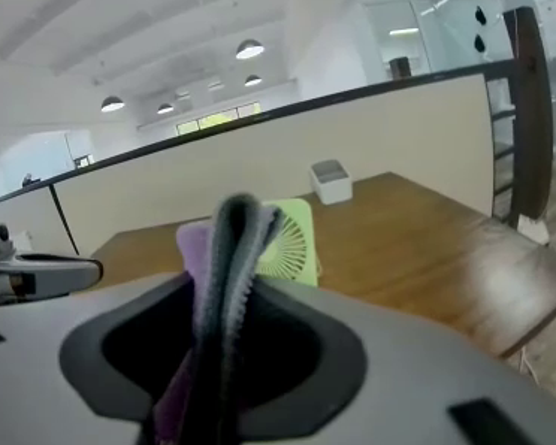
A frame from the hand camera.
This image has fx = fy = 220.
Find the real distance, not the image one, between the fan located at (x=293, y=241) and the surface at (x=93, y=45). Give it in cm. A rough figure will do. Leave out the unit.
513
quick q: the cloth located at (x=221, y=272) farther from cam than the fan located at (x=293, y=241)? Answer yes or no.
no
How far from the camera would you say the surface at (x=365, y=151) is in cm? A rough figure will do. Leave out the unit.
70
